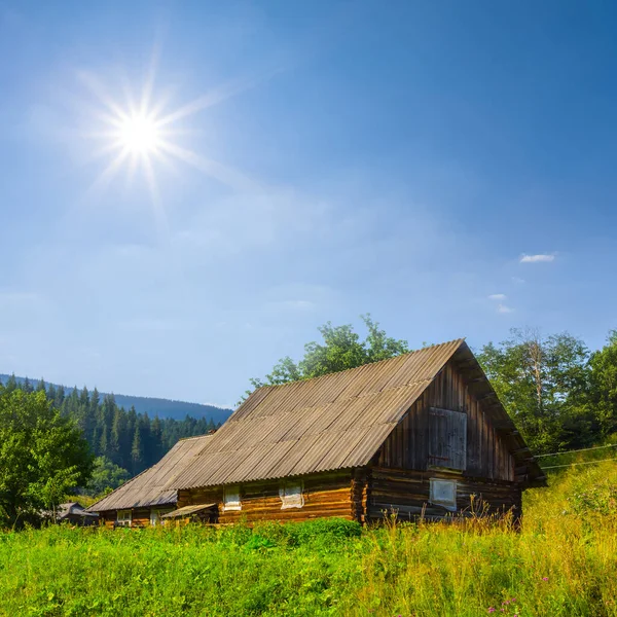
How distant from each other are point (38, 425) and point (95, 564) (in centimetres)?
2873

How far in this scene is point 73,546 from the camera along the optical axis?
1739 centimetres

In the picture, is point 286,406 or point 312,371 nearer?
point 286,406

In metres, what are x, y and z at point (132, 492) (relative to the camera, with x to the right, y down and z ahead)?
(-10.10, 10.51, 39.66)

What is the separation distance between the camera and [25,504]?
38250 millimetres

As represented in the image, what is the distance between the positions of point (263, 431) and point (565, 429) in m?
29.2

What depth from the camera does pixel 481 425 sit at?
27656 mm

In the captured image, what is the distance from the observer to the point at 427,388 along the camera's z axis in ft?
83.0

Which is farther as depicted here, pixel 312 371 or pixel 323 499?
pixel 312 371

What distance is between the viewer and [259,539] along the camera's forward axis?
17656 mm

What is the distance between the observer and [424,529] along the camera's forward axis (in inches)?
621

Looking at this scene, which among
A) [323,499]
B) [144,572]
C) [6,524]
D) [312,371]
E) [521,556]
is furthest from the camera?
[312,371]

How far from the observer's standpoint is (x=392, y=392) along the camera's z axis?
26.2 m

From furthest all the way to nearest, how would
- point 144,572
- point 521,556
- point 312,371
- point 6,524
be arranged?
point 312,371
point 6,524
point 144,572
point 521,556

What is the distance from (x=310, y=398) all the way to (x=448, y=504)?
7.91 metres

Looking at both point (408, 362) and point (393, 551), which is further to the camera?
point (408, 362)

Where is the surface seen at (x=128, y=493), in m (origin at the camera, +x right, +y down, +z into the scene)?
(-10.42, 10.65, 39.97)

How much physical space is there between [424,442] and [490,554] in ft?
43.5

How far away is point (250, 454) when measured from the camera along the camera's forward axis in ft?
92.7

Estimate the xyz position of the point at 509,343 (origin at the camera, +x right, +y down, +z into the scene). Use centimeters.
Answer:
(1579, 279, 5441)

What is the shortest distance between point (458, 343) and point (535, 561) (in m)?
15.7

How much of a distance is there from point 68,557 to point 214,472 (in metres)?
13.5

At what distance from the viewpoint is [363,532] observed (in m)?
20.6
